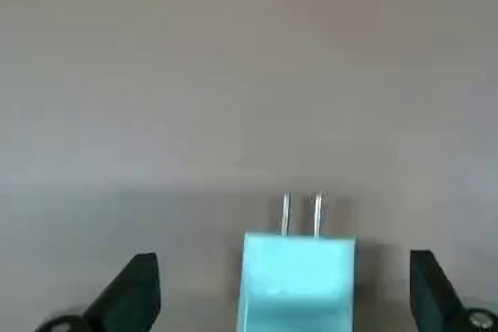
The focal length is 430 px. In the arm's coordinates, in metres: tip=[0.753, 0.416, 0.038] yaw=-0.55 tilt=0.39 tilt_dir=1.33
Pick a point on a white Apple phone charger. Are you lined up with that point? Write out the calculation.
White Apple phone charger: pixel (297, 292)
Where the gripper would land: (289, 253)
Offset right in the image ~ 0.003 m
Offset up in the image ~ -0.013 m
Image right, in the arm's axes = (cos(yaw), sin(yaw)) = (cos(-0.55), sin(-0.55)) = (0.853, -0.523)
Image up, in the arm's axes = (-sin(yaw), cos(yaw)) = (0.523, 0.853)
Move = offset right * image right + offset up * image up = 0.003 * (0.853, -0.523) + (-0.013) * (0.523, 0.853) = (-0.004, -0.013) m
New position = tip + move = (0.753, 0.416) + (-0.004, -0.013) = (0.749, 0.403) m
Length of the move = sqrt((-0.004)**2 + (-0.013)**2) = 0.014 m
Lined up (within 0.02 m)? 0.014 < 0.02, so yes
